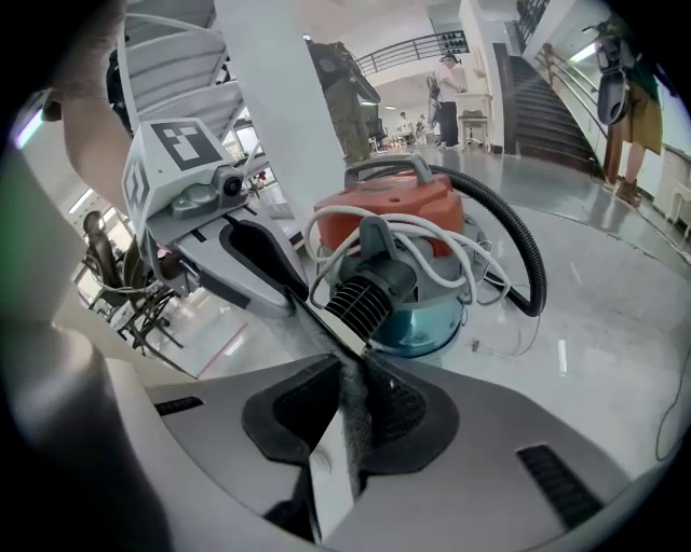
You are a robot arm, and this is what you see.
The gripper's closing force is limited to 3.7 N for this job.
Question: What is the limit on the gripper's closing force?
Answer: The gripper's closing force is limited to 3.7 N.

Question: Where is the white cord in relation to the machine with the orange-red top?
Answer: Looped around its upper part

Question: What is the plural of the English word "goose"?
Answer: Geese

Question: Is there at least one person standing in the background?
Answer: Yes, at least one person is standing in the background.

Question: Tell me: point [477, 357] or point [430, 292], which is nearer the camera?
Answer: Point [430, 292] is closer.

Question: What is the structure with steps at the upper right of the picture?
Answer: It is a staircase with a handrail.

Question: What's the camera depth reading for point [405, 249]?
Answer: Looks like 6.5 inches.

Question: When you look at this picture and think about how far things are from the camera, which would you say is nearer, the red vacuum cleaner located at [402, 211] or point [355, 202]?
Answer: The red vacuum cleaner located at [402, 211] is the nearer one.

